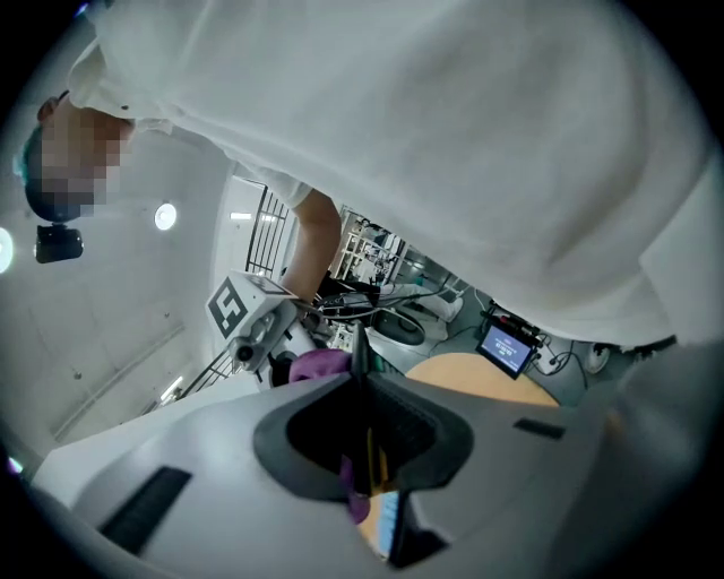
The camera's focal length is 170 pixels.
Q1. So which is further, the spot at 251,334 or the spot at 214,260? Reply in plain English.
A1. Looking at the spot at 251,334 and the spot at 214,260, the one further back is the spot at 214,260.

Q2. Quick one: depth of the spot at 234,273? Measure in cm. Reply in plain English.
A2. Seen from the camera, the spot at 234,273 lies at a depth of 15.7 cm.

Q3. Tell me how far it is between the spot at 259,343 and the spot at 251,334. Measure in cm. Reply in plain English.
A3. The actual distance between the spot at 259,343 and the spot at 251,334 is close to 1.3 cm.

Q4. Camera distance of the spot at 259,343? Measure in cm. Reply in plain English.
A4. The spot at 259,343 appears at a camera distance of 16.3 cm.

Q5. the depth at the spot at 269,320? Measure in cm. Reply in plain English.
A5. The distance from the camera to the spot at 269,320 is 16.6 cm.

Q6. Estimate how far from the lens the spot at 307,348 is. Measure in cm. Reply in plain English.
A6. The spot at 307,348 has a depth from the camera of 15.8 cm.

